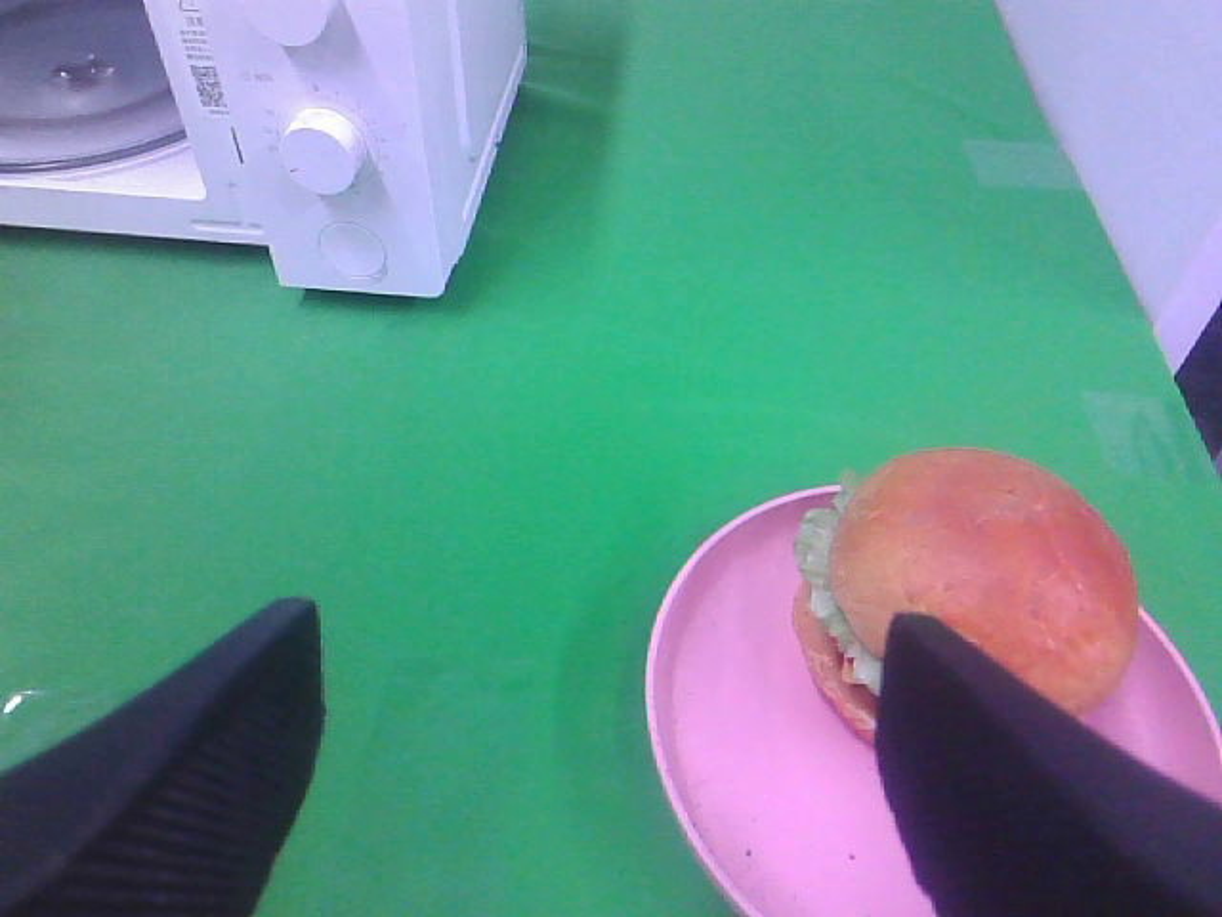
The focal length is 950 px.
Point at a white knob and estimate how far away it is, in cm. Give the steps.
Position in the image: (325, 153)
Opposite edges: (305, 185), (341, 113)
Size in the image = √((341 - 305)² + (185 - 113)²) = 80 px
Real size ≈ 3.8 cm
Distance = focal length × real size / size in the image = 950 × 3.8 / 80 = 45.1 cm
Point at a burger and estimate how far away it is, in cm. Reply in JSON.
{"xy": [974, 539], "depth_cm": 32.2}
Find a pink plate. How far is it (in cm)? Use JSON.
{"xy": [774, 791], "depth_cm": 36.6}
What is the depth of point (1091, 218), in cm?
62.3
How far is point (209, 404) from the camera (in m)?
0.492
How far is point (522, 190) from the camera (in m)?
0.623
